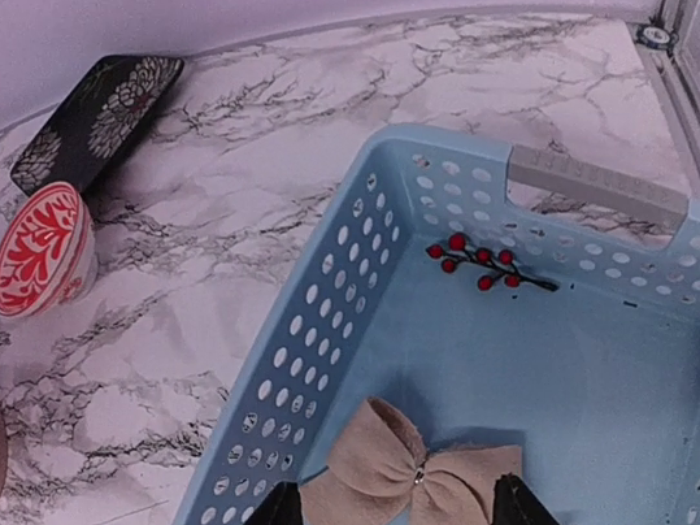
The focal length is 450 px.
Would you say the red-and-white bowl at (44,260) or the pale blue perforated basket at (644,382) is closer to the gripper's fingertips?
The pale blue perforated basket.
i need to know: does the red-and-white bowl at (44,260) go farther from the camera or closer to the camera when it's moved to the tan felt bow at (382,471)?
Closer.
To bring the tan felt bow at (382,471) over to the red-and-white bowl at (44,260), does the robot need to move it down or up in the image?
Up.
